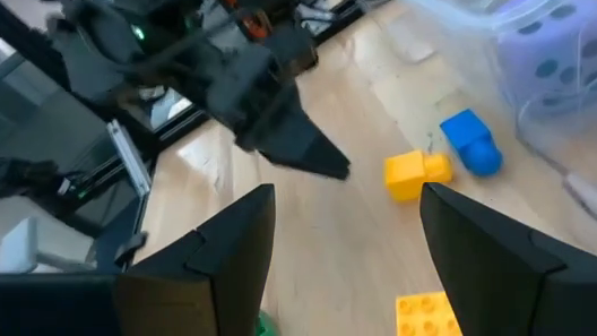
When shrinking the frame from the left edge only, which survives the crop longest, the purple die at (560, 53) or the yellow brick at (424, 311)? The purple die
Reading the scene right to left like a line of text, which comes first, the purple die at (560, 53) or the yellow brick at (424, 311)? The purple die
